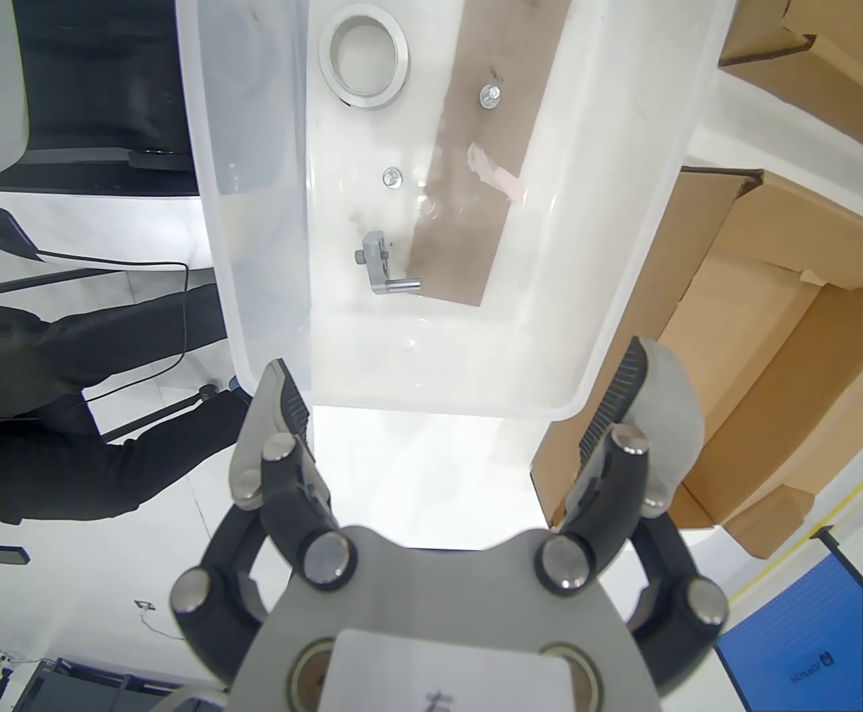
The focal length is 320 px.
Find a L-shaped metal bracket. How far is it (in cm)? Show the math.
Location: (381, 270)
Opposite edges: (362, 242), (401, 293)
Size in pixels = sqrt((401 - 362)**2 + (293 - 242)**2) = 64 px
Real size ~ 4.5 cm
Distance from the camera = focal length * real size / size in pixels = 320 * 4.5 / 64 = 22.5 cm
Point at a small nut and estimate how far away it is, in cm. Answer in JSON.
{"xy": [392, 176], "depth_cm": 21.0}
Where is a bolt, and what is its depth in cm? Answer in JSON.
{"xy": [490, 96], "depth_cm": 18.4}
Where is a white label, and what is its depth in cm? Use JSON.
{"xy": [441, 675], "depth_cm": 4.3}
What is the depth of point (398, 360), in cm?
28.4
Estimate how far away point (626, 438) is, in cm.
7.8
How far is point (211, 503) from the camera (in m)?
1.44
